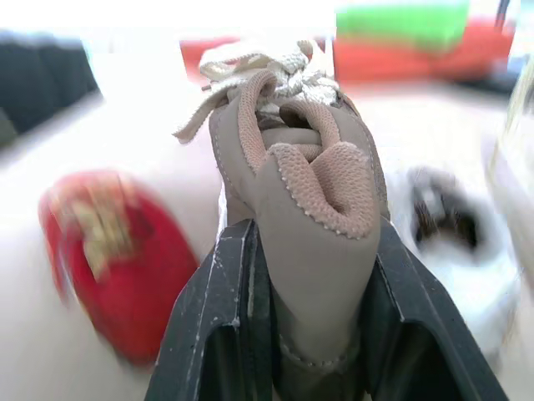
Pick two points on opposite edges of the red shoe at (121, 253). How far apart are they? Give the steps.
Real span ≈ 5.8 cm
Opposite edges: (78, 298), (164, 210)
Apparent span = √((164 − 78)² + (298 − 210)²) = 123 px
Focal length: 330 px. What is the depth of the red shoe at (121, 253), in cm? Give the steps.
Depth = focal length × real span ÷ apparent span = 330 × 5.8 ÷ 123 = 15.6 cm
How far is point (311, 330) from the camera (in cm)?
6.1
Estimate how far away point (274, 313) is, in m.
0.062
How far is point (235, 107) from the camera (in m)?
0.093
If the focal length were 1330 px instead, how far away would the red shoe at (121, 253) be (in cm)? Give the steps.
Depth = focal length × real span ÷ apparent span = 1330 × 5.8 ÷ 123 = 62.7 cm
